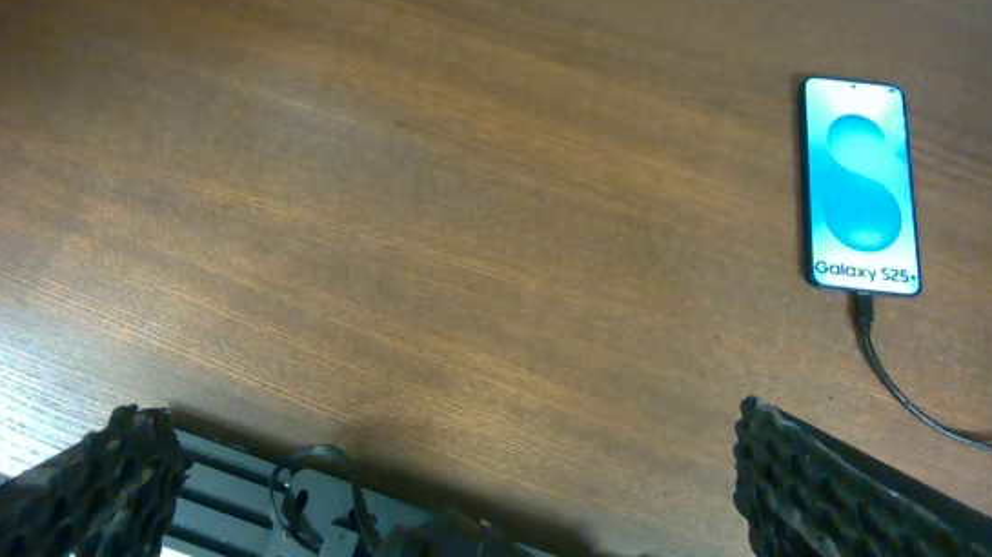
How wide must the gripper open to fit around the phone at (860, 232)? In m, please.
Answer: I'd put it at 0.08 metres.
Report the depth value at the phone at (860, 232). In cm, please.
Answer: Around 40 centimetres.
